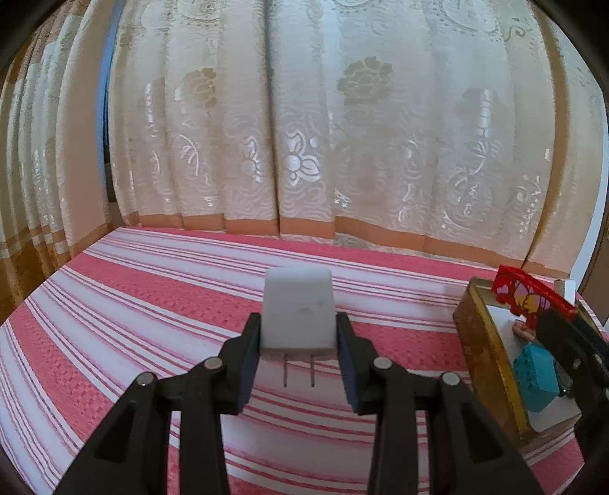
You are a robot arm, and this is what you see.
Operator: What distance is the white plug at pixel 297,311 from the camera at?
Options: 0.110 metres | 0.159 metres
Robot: 0.110 metres
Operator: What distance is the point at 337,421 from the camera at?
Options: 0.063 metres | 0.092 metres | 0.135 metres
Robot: 0.135 metres
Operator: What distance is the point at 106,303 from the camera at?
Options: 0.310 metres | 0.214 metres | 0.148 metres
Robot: 0.214 metres
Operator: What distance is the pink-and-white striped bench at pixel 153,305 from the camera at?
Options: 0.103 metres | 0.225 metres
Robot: 0.225 metres
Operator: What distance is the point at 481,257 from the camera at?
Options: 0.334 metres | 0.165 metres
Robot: 0.334 metres
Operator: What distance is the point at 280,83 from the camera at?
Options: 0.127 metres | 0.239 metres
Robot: 0.239 metres
